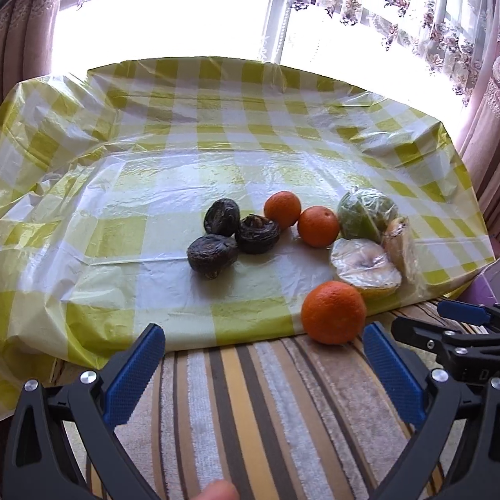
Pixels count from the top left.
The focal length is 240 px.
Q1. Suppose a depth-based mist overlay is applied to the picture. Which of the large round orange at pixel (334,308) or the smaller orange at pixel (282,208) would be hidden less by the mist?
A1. The large round orange

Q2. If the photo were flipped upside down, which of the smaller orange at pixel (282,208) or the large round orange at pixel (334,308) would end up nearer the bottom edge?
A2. The smaller orange

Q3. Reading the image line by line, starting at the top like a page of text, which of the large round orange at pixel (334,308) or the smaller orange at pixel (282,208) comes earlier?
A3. The smaller orange

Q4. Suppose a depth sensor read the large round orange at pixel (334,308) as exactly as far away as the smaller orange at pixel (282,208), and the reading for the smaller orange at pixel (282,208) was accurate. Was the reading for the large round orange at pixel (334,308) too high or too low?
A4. Too high

